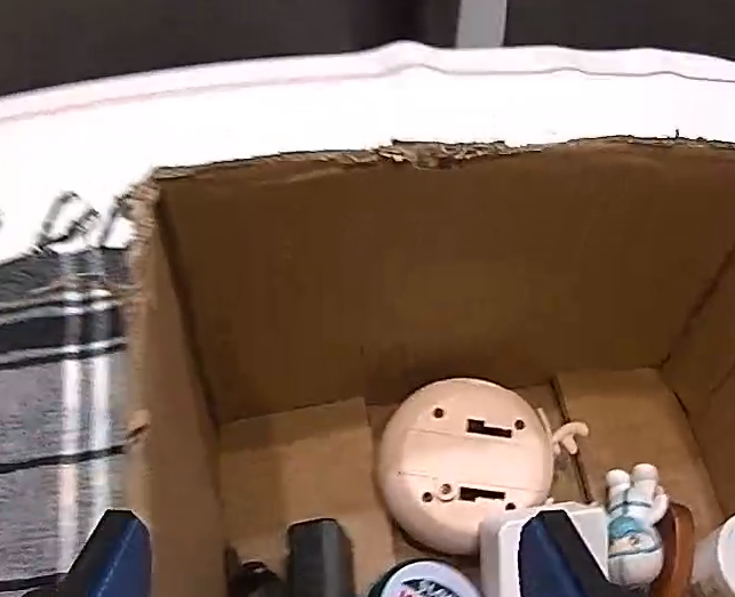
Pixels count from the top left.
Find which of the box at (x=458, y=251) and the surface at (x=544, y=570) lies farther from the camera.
the box at (x=458, y=251)
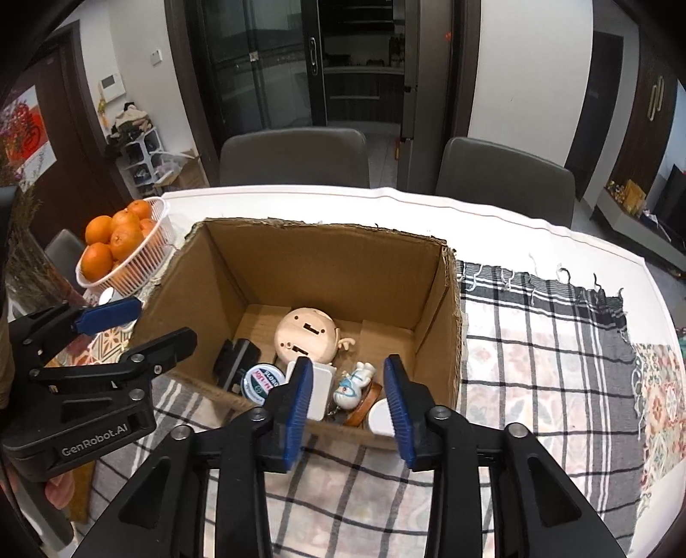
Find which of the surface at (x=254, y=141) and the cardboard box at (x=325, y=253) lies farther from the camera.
the surface at (x=254, y=141)
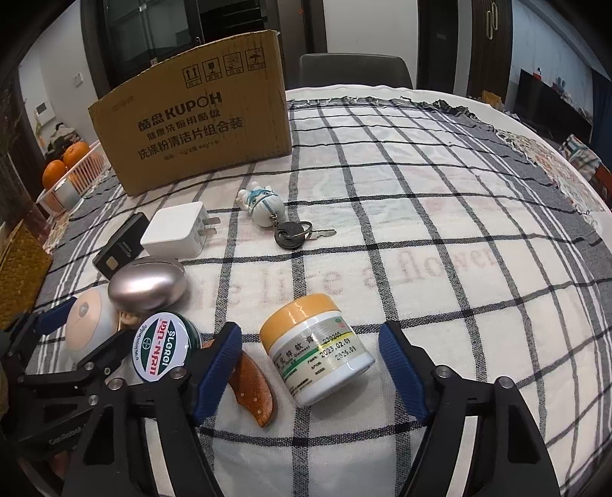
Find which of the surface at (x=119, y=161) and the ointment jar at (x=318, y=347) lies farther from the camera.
the surface at (x=119, y=161)
